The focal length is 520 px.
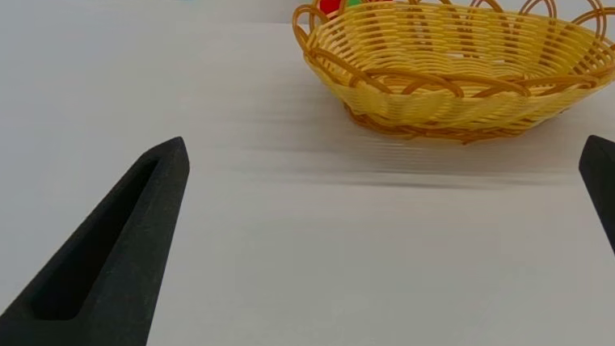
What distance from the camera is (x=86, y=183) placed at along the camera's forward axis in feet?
0.876

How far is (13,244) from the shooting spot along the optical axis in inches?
9.35

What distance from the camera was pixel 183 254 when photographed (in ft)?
0.753

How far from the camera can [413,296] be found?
20.6cm

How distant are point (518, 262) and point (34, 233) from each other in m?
0.214

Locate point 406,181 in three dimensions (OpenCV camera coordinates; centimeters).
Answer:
(5.0, 0.4, 25.9)

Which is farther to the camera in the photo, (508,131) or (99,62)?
(99,62)

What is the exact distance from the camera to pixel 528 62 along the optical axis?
0.314 metres

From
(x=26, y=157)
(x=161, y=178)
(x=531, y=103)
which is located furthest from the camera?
(x=26, y=157)

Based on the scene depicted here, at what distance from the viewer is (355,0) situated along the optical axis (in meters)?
0.383

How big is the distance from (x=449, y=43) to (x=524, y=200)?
0.124 metres

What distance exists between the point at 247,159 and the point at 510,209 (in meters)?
0.135

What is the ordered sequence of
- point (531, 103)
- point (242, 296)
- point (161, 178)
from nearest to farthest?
1. point (161, 178)
2. point (242, 296)
3. point (531, 103)

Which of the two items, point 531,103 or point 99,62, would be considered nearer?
point 531,103

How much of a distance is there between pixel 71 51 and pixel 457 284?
12.10 inches

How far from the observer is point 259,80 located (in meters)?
0.338

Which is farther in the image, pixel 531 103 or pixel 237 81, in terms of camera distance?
pixel 237 81

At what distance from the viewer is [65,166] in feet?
0.911

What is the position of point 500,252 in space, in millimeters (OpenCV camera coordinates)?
(85, 35, 221)

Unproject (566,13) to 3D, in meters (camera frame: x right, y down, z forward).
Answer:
(0.211, -0.130, 0.406)

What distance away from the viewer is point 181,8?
42.5 centimetres

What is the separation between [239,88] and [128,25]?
0.130 metres

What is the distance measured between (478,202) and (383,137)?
0.219ft
